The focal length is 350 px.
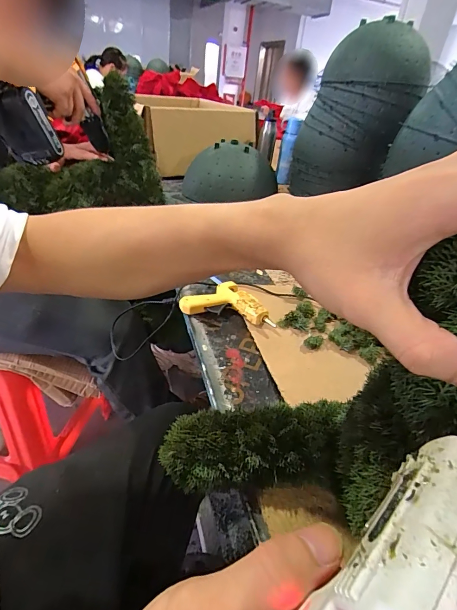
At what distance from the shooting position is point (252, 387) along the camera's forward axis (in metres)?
0.46

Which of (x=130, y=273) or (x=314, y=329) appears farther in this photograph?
(x=314, y=329)

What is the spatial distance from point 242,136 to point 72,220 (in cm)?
121.3

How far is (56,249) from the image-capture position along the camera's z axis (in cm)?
28.7

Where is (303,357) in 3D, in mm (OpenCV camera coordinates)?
(109, 76, 515)

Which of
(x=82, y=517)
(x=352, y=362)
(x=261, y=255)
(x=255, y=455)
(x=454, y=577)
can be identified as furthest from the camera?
(x=352, y=362)

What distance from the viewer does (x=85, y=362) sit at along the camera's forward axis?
766mm

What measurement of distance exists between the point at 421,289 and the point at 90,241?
0.762 ft

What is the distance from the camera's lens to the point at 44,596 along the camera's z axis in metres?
0.35

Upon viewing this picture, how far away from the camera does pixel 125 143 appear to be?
69.3 centimetres

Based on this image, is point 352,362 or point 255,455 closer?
point 255,455

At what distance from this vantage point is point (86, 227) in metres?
0.28

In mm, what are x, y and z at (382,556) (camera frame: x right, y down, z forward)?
(46, 75, 106)

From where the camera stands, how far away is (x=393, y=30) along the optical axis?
3.006ft

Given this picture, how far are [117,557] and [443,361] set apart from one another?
0.41 metres

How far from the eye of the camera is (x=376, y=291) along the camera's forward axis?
0.16m

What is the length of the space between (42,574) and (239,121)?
1350 millimetres

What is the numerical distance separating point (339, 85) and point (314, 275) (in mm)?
1023

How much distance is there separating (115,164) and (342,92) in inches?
26.72

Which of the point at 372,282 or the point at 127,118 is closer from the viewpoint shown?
the point at 372,282

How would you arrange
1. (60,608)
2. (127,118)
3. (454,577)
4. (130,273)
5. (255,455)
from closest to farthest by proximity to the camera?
(454,577) → (130,273) → (255,455) → (60,608) → (127,118)

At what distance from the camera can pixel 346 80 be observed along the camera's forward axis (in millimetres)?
956

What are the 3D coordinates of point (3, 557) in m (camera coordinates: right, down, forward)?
(-0.235, 0.263, 0.369)
